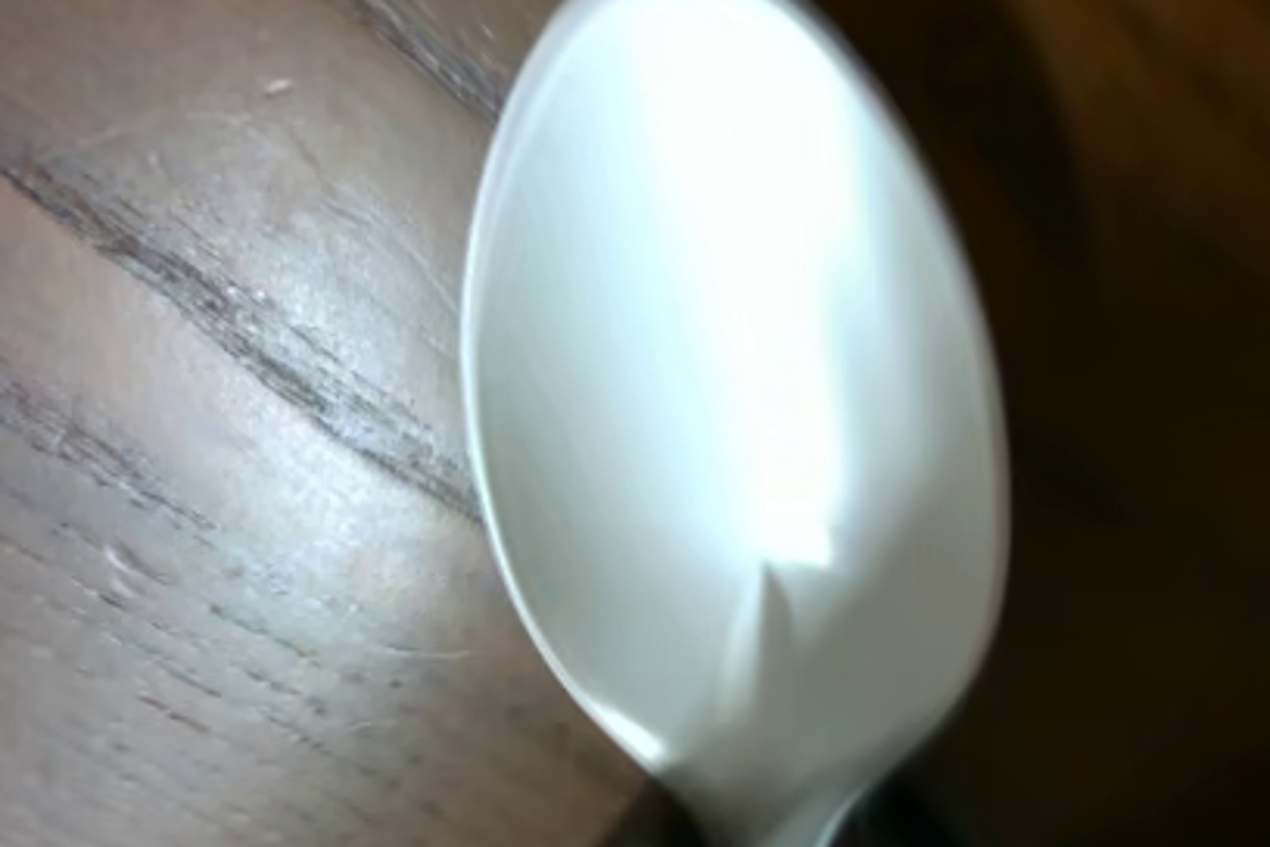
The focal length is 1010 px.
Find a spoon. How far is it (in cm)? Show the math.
Pixel: (739, 418)
Opposite edges: (501, 563), (1000, 427)
Apparent size = √((1000 − 501)² + (563 − 427)²) = 517 px
Actual size ≈ 4.0 cm
Depth = focal length × actual size / apparent size = 1010 × 4.0 / 517 = 7.8 cm
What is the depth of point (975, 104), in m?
0.070
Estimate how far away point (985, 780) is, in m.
0.096
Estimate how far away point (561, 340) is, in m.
0.074
